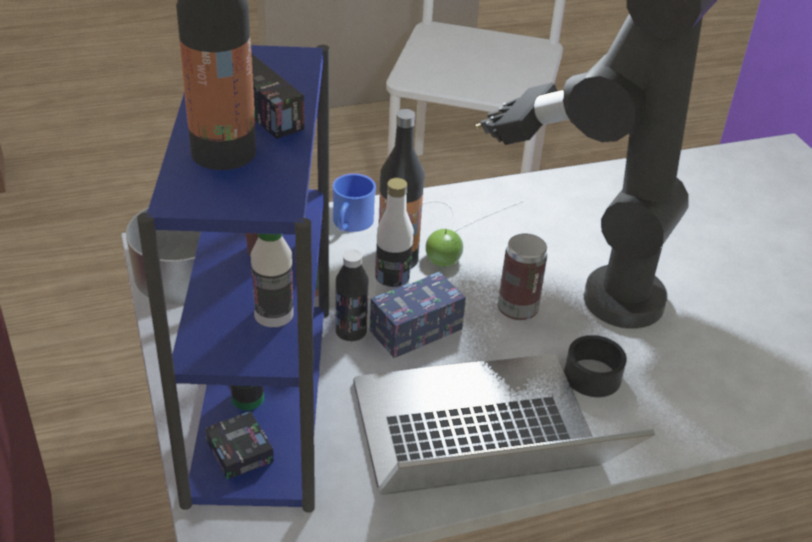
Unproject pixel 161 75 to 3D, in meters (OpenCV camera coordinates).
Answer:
(-0.869, -0.692, 3.678)

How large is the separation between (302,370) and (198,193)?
9.97 inches

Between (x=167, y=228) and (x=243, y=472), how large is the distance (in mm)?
468

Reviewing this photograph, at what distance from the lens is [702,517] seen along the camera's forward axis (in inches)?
90.71

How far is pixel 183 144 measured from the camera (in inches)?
48.38

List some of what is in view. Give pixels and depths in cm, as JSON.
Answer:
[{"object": "bottle", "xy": [351, 298], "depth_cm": 163.8}]

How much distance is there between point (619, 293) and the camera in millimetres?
1747

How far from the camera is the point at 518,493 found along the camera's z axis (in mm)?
1476

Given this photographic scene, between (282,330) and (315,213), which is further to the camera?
(315,213)

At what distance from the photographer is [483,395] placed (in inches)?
63.09

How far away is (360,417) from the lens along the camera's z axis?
156.8cm

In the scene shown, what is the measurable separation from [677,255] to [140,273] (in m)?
0.962

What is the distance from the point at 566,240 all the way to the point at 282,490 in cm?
77.4

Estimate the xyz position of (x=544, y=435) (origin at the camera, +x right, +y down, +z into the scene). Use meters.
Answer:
(0.206, 0.245, 1.546)

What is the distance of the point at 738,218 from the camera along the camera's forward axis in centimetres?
201.6

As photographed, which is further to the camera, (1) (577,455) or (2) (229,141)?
(1) (577,455)

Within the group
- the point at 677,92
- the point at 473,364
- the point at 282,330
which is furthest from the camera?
the point at 473,364

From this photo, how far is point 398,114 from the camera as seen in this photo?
1.675 meters
